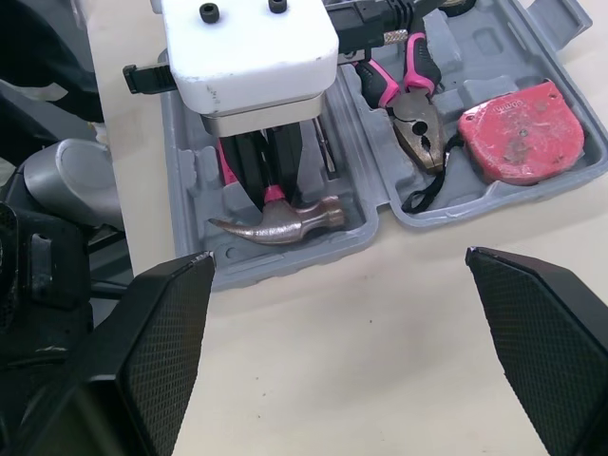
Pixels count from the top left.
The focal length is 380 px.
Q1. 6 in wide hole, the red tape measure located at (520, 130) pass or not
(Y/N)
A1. Y

